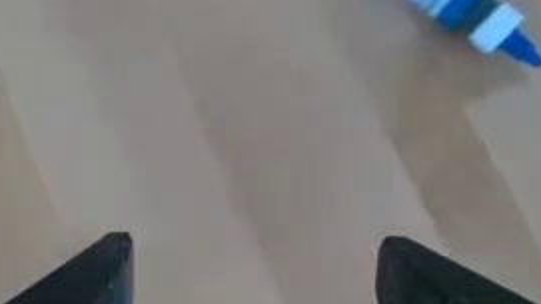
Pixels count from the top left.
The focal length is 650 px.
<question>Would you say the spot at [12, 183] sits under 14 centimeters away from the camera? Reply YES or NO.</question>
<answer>NO</answer>
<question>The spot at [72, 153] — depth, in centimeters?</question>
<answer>34.5 centimeters</answer>
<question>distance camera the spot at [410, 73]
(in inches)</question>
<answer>15.2 inches</answer>
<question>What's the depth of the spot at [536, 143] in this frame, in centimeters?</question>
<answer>38.4 centimeters</answer>
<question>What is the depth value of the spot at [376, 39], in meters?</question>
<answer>0.391 meters</answer>
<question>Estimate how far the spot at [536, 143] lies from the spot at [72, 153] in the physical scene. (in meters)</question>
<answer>0.259 meters</answer>
